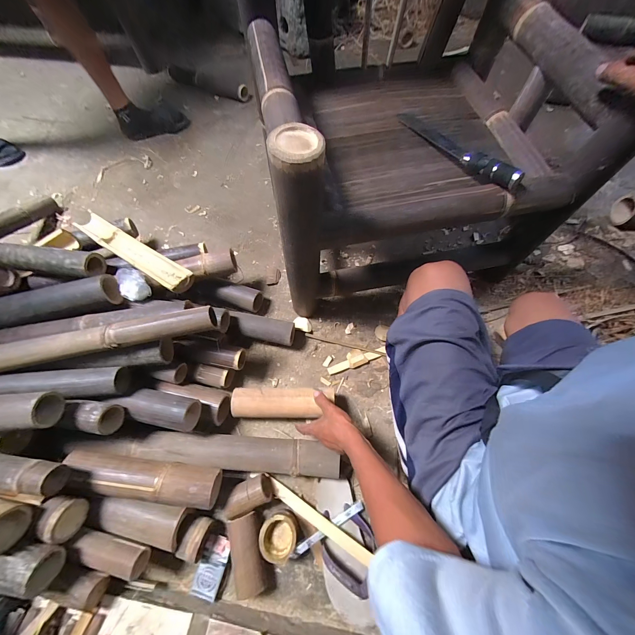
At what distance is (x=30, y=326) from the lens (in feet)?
1.979

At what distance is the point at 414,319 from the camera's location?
1.605 feet

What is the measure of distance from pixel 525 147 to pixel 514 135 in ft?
0.143

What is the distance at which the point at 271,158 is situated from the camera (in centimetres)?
35.4

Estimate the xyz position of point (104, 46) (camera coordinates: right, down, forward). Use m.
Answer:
(-0.892, -1.134, 1.136)

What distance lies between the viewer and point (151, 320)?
549 mm

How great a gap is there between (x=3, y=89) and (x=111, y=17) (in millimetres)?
570

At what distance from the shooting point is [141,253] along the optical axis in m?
0.706

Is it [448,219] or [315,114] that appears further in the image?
[315,114]

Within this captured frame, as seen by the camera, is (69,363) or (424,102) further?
(424,102)

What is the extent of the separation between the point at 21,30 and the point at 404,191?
1.721 metres

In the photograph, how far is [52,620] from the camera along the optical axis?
0.475 metres

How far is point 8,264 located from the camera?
2.129 ft

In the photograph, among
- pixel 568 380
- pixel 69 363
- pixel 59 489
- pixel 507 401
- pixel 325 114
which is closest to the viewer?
pixel 568 380

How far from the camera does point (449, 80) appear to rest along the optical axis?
664 mm

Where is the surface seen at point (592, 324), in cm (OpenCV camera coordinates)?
(75.0, 2.0, 74.2)

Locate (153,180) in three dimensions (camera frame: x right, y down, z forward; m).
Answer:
(-0.619, -0.516, 1.024)

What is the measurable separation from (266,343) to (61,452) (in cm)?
50.2

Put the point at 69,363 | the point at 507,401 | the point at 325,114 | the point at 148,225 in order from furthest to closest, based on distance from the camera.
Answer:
the point at 148,225 → the point at 325,114 → the point at 69,363 → the point at 507,401

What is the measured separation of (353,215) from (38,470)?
71.0 centimetres

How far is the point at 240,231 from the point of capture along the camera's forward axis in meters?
0.930

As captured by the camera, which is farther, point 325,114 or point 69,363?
point 325,114

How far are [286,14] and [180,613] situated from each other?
1860mm
